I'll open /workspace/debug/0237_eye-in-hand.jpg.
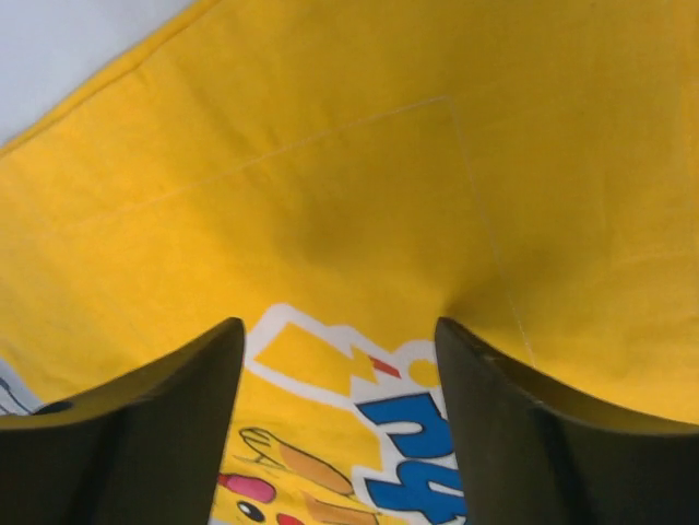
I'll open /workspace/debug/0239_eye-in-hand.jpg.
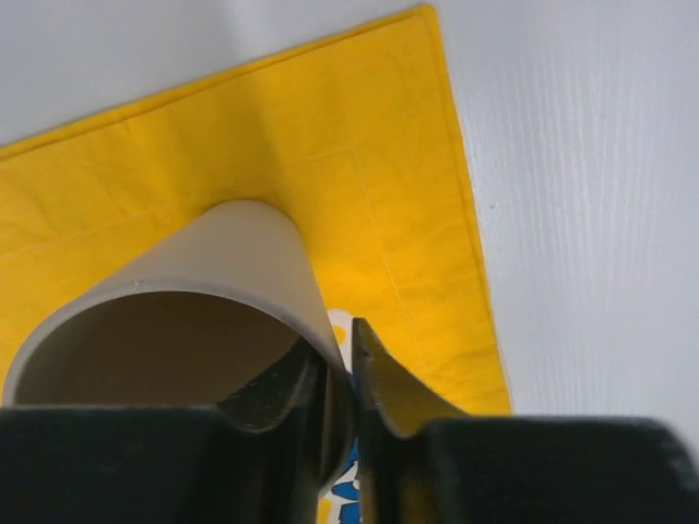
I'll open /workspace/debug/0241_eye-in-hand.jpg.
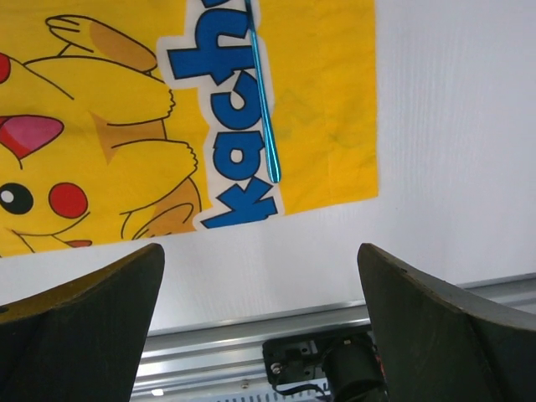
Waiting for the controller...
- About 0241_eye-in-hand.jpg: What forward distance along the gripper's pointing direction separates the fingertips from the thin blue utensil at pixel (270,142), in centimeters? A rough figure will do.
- Approximately 14 centimetres.
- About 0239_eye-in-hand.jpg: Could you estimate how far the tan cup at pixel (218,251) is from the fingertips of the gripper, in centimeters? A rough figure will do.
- 5 centimetres in a straight line.
